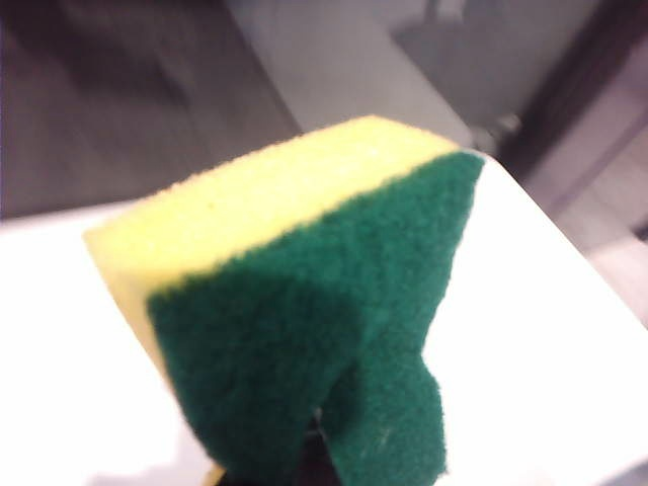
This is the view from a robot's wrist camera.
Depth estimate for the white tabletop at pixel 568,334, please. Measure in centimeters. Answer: 54.9
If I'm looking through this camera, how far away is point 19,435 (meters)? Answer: 0.336
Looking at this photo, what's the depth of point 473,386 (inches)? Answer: 18.5
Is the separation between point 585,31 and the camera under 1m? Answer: Yes.
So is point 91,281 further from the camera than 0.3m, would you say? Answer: Yes.
